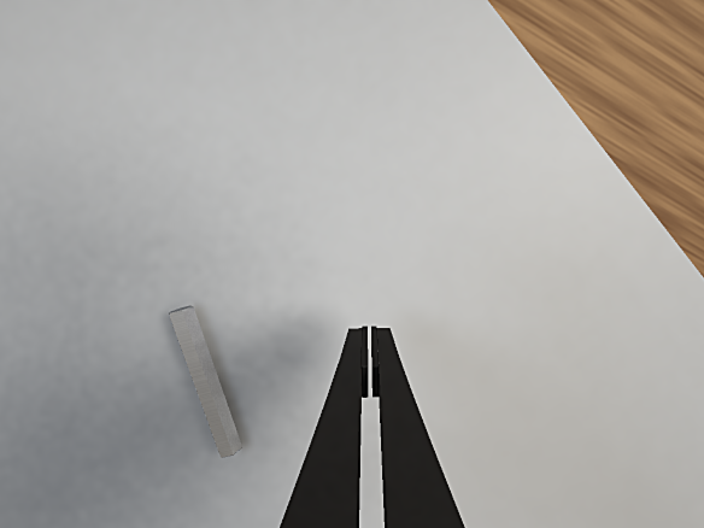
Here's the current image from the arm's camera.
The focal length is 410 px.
Q: Work out whether, in its camera frame, the gripper shifts up or down to point straight at the driver bit. Answer in a sentence.
A: Pointing the TCP at the driver bit means moving it in the image down.
Q: How far ahead, along the approach direction, is the surface at (x=534, y=210) from the gripper fingers? No need to be exact. Answer in a sentence.
A: Ignoring sideways offset, the surface at (x=534, y=210) is ahead of the fingertips along the gripper's axis by 3cm.
Q: Determine the left-right offset of the driver bit from the fingertips. No need to be exact. Answer in a sentence.
A: The TCP must translate sideways to align with the driver bit, by 5cm to the left.
Q: How much farther forward along the gripper's axis is the surface at (x=0, y=368) than the fingertips? No need to be exact. Answer in a sentence.
A: The gripper's remaining advance to be level with the surface at (x=0, y=368) is 2cm.
Q: Before approaching the surface at (x=0, y=368), how far must I move horizontally and vertically to be lined up? No need to be exact. Answer in a sentence.
A: For the TCP to aim directly at the surface at (x=0, y=368), the required in-plane correction is 11cm to the left and 2cm down.
